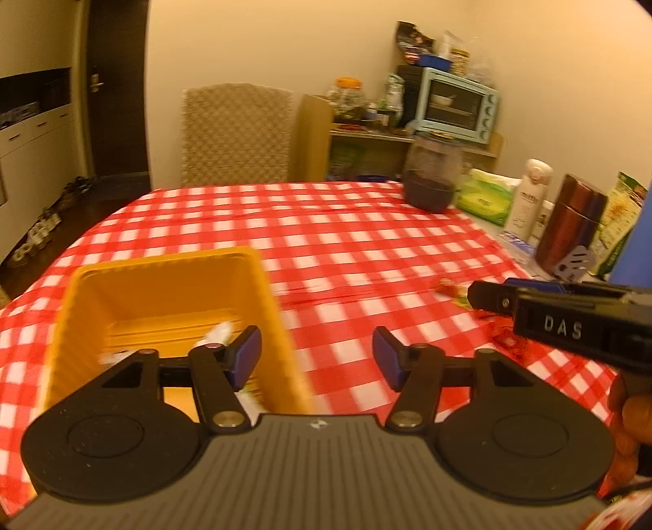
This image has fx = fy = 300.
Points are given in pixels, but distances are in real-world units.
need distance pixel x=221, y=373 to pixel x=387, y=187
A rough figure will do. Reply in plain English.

Looks like 0.71 meters.

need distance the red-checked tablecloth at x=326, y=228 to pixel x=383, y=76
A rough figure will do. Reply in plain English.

Looks like 1.21 meters.

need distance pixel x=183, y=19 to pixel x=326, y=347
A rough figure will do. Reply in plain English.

Looks like 1.44 meters.

